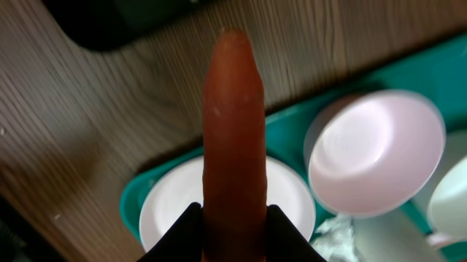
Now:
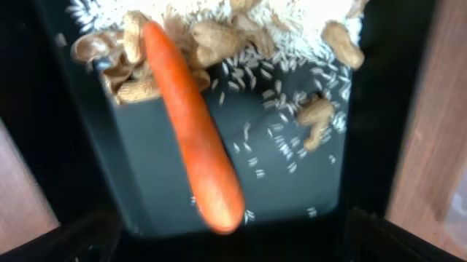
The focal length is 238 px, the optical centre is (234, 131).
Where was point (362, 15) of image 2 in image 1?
out of view
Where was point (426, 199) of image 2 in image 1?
out of view
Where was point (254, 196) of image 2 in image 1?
out of view
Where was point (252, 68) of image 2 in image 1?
out of view
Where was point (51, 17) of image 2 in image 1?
out of view
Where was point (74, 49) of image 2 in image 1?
out of view
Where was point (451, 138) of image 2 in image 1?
out of view
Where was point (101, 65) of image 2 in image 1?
out of view
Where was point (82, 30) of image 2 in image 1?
out of view
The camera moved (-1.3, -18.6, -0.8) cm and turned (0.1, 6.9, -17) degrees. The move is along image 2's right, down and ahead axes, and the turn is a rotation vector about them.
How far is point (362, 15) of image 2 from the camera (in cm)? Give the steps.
Match in image 1: out of view, so can't triangulate
Depth by eye ≈ 12.8 cm
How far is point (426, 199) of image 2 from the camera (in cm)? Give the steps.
Match in image 1: out of view, so can't triangulate
Depth by eye ≈ 20.0 cm
